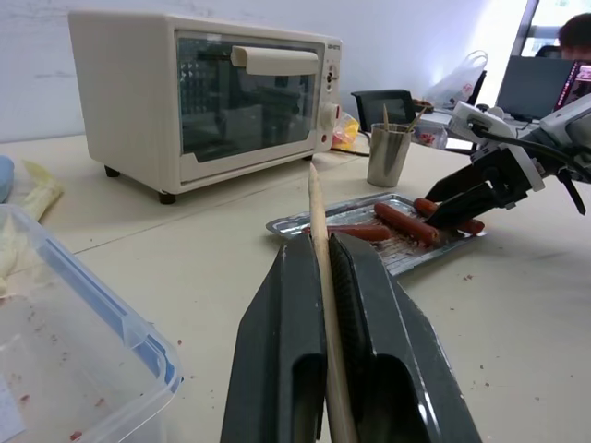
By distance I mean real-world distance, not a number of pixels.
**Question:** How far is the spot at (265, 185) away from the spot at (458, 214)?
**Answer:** 24.2 cm

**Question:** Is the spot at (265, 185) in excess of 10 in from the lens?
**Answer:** yep

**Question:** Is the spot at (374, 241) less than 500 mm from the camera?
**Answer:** yep

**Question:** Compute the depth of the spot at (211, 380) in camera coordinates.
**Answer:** 19.7 cm

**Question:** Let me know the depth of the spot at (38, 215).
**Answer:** 36.0 cm

